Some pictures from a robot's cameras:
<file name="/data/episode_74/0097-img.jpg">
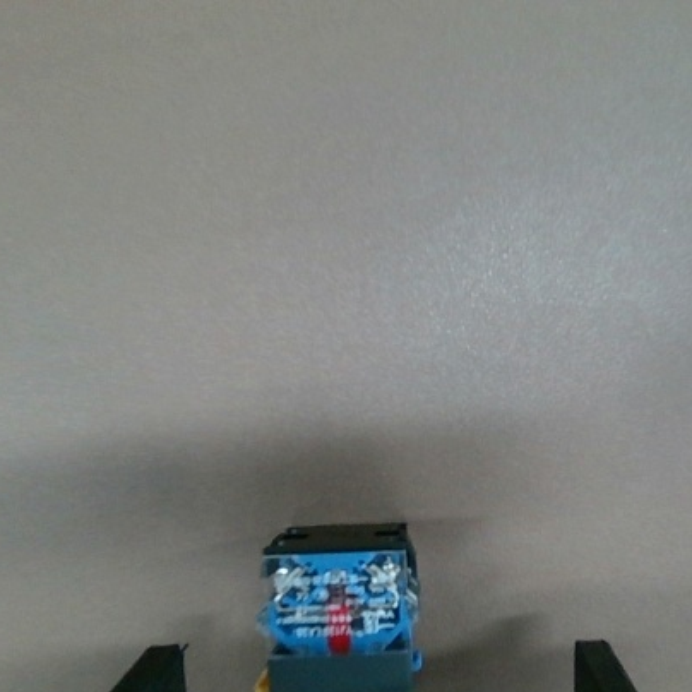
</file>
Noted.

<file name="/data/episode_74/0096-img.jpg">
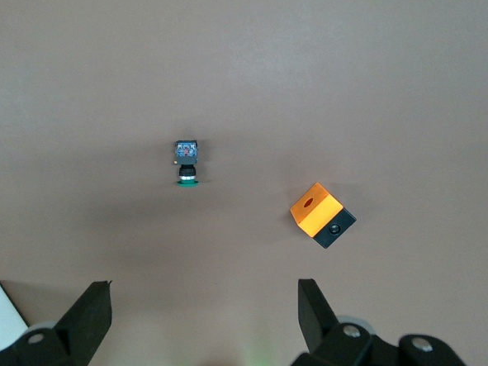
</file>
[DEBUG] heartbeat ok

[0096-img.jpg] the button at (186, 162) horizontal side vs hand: Left
